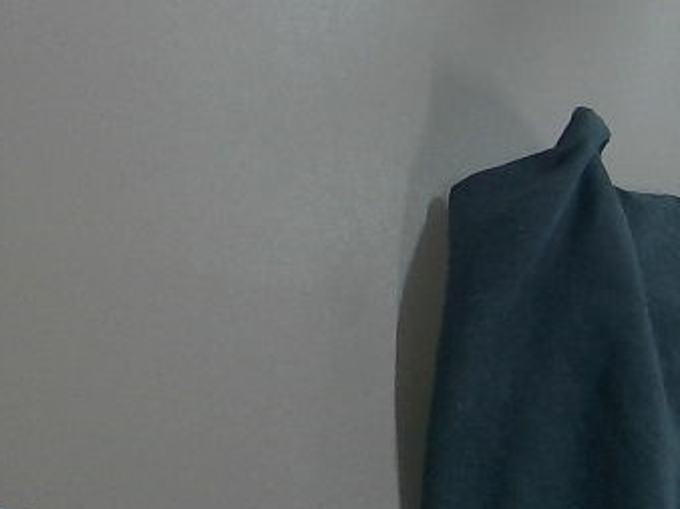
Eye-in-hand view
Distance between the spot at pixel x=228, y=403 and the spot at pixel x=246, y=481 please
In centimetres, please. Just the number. 2.5
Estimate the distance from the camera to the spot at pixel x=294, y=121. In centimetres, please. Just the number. 34.5
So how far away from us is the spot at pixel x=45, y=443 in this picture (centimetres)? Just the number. 27.5
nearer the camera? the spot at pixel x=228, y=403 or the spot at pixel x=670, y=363 spot at pixel x=228, y=403
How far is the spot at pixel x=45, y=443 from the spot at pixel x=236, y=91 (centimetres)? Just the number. 14.1
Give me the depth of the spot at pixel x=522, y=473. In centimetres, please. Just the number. 33.6
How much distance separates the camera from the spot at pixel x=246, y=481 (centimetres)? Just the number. 30.2
